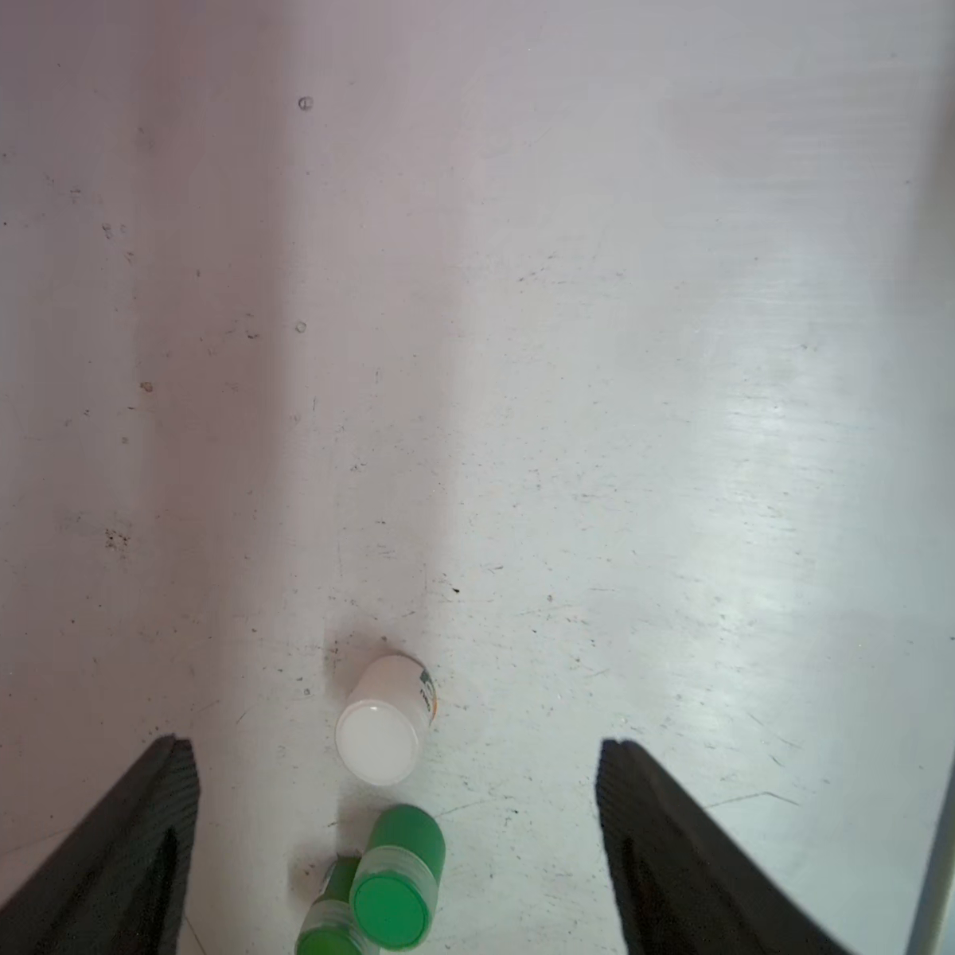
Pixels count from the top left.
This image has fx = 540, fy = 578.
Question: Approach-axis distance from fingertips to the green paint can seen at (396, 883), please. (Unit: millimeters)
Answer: 51 mm forward.

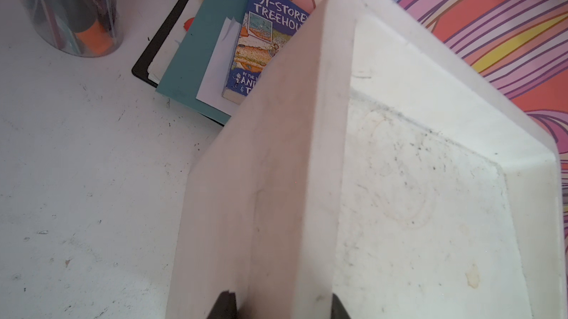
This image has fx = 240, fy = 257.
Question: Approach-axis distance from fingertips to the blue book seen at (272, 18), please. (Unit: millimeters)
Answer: 370 mm forward.

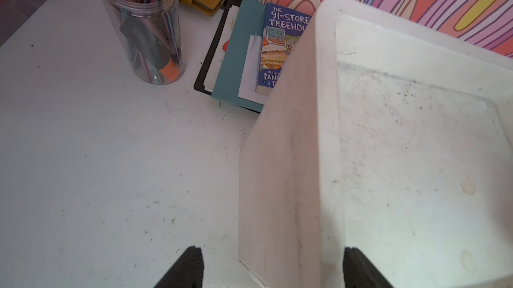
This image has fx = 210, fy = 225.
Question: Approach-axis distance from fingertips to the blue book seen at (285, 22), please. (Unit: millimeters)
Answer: 427 mm forward.

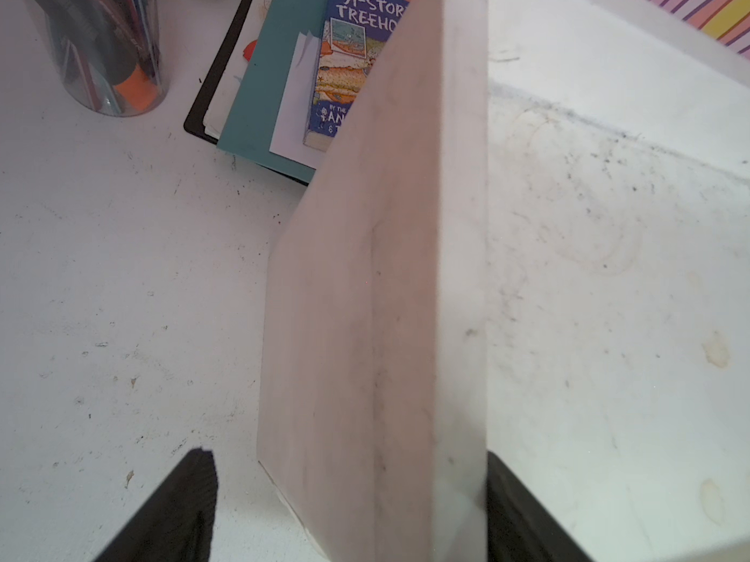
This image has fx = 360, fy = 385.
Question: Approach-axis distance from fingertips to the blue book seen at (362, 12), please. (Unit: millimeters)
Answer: 401 mm forward.

